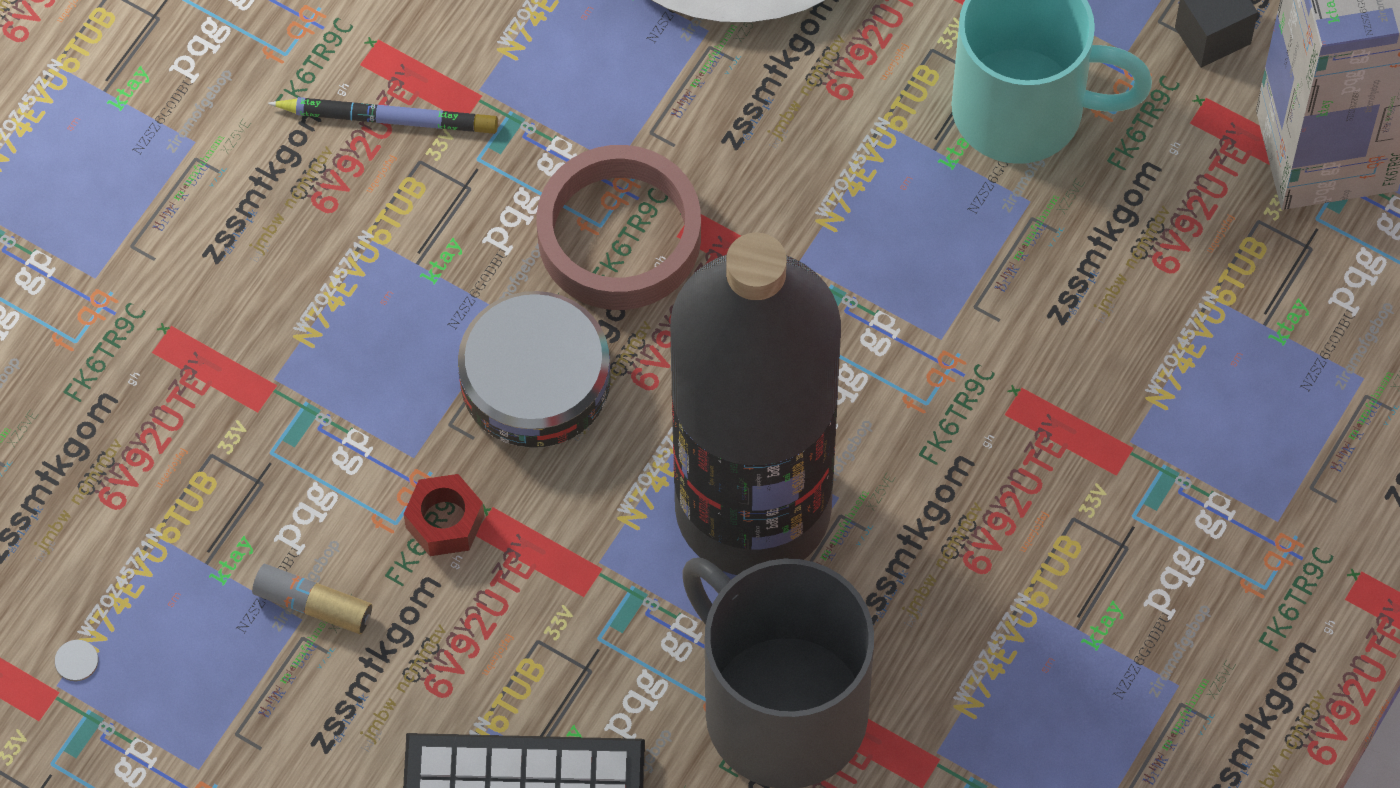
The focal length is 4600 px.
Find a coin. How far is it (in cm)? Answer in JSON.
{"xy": [76, 660], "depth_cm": 253.9}
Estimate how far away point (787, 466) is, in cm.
242.8
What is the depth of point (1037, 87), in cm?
258.1
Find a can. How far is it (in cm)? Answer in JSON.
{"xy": [534, 369], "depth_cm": 257.4}
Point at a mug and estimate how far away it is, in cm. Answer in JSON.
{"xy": [784, 668], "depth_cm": 253.2}
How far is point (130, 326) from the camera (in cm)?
262.5
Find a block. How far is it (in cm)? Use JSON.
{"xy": [1215, 27], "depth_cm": 265.8}
